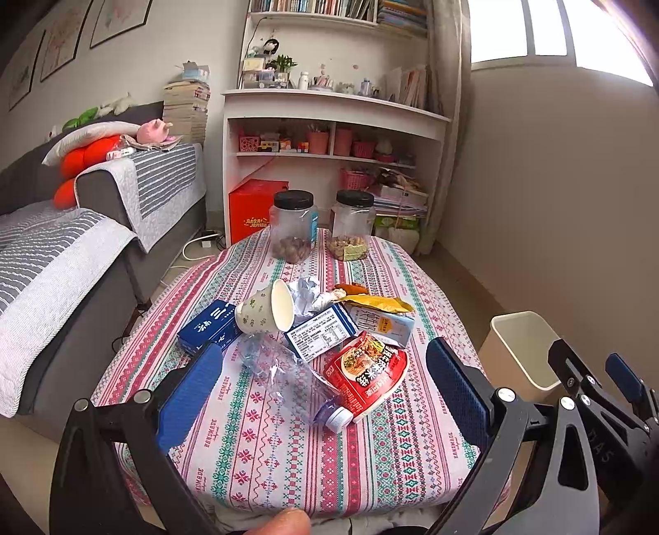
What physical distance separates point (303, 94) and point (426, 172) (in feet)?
2.37

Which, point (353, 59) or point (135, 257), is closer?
point (135, 257)

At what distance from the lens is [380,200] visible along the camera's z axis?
1129 mm

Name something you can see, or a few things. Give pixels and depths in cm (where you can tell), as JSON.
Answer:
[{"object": "grey sofa", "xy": [61, 264]}, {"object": "white bookshelf", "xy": [334, 124]}, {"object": "red snack packet", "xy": [367, 377], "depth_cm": 29.8}, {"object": "patterned cloth", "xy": [288, 453], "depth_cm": 23.9}, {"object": "yellow wrapper", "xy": [381, 303], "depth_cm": 39.8}, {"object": "crushed clear bottle", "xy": [283, 377]}]

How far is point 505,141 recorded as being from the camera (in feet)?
2.37

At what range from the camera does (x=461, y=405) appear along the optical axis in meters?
0.07

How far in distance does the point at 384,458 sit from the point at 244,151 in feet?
4.33

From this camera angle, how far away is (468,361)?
372mm

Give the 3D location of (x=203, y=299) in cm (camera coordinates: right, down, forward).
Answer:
(-23.9, 5.5, 45.9)

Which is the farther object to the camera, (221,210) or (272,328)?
(221,210)

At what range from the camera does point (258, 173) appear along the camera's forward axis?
4.304 ft

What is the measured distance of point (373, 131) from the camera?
1.22 metres

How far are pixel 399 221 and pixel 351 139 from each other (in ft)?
1.65

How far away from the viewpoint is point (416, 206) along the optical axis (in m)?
1.15

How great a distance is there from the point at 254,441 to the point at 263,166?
1334 millimetres

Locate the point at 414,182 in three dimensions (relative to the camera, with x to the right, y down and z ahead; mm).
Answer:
(448, -440, 1143)

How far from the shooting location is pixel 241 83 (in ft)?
3.14
